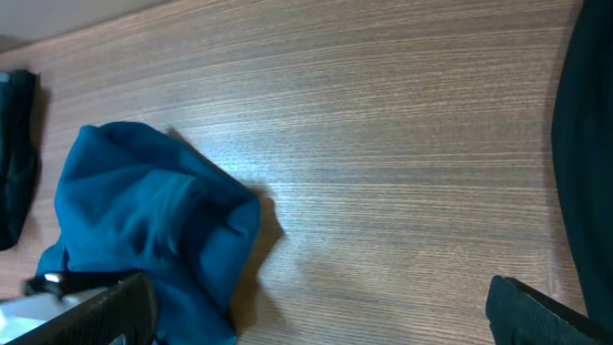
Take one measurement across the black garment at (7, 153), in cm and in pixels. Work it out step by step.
Actual span ≈ 22.9 cm
Edges: (7, 82), (7, 247)
Span in the image = 247 − 82 = 165 px
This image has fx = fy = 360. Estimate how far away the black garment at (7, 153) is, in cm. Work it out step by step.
Depth = focal length × actual span / span in the image = 360 × 22.9 / 165 = 50.0 cm
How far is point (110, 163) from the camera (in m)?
0.336
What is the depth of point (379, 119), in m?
0.318
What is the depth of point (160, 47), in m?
0.441
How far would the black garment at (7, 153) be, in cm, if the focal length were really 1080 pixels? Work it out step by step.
Depth = focal length × actual span / span in the image = 1080 × 22.9 / 165 = 149.9 cm
